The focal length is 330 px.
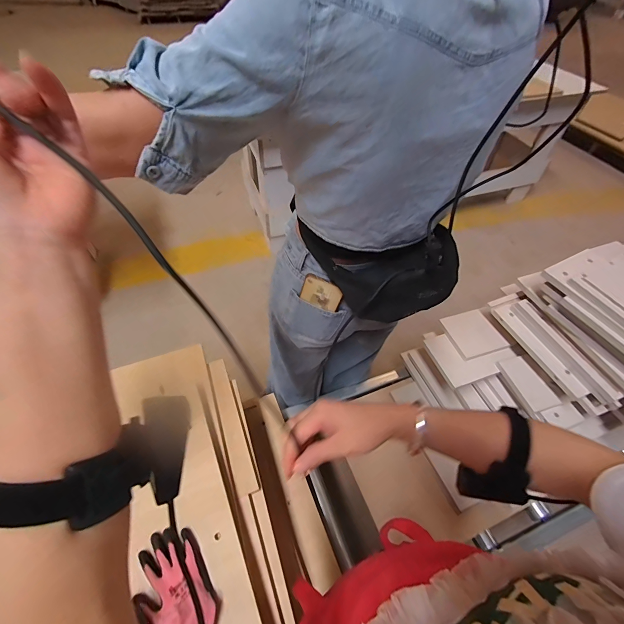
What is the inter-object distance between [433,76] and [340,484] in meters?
1.27

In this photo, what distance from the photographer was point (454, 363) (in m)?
0.94

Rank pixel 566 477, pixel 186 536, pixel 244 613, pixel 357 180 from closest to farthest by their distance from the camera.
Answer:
pixel 566 477 < pixel 357 180 < pixel 244 613 < pixel 186 536

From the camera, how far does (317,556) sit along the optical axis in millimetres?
791

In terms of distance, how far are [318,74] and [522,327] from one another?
863 mm

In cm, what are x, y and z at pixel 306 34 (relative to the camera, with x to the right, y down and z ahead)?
(-0.5, -24.1, 28.9)

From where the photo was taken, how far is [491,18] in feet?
1.08

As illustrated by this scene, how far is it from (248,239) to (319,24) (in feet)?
5.04

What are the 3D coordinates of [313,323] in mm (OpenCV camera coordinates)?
(2, 23, 705)

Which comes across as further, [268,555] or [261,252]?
[261,252]

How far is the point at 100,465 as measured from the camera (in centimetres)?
19.3

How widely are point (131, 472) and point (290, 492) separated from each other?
741 mm

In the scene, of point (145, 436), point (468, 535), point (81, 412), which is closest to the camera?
point (81, 412)

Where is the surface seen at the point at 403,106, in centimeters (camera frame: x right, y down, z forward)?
(9.5, -21.2, 34.4)

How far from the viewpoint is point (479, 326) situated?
99.7 centimetres

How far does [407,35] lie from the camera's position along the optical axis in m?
0.30

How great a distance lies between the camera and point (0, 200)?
6.88 inches

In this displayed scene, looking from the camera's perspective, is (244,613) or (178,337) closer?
(244,613)

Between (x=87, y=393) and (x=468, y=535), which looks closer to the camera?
(x=87, y=393)

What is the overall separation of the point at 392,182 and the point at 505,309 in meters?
0.70

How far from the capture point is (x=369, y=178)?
41.6 cm

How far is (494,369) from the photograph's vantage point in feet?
3.05

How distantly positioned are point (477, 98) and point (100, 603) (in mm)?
539
